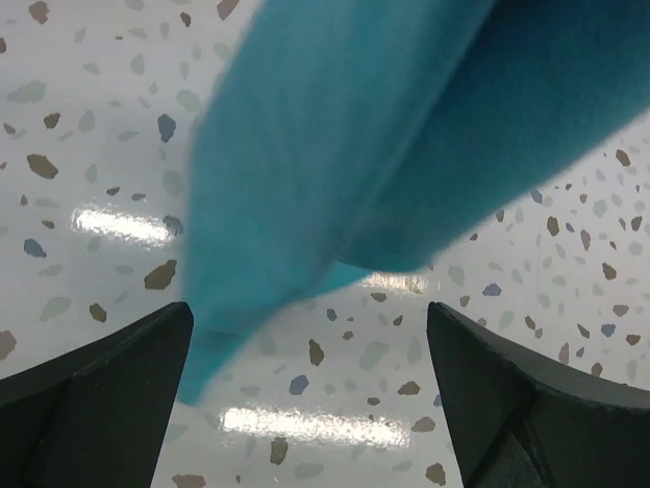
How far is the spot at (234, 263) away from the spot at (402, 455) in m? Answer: 0.194 m.
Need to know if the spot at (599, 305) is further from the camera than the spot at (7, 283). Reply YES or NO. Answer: YES.
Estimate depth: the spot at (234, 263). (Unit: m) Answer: 0.297 m.
